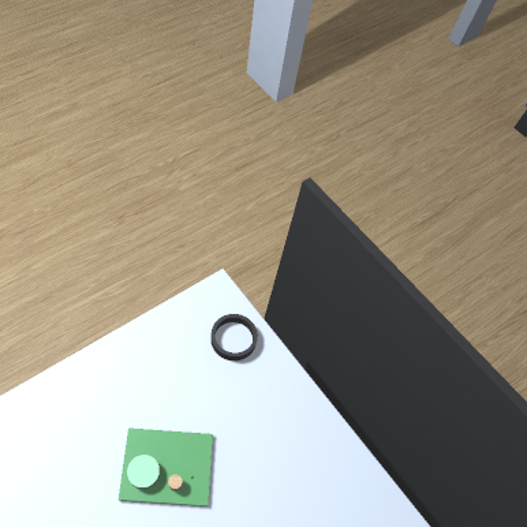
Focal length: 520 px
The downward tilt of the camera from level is 57 degrees.
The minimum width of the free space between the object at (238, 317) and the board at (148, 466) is 14.9cm.
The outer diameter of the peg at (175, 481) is 2.3cm.
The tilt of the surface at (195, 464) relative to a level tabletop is 0 degrees.
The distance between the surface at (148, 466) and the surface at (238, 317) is 33.0cm.
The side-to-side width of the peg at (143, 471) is 5.4cm.
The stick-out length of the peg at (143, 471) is 2.3cm.
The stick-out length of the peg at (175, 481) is 2.6cm.
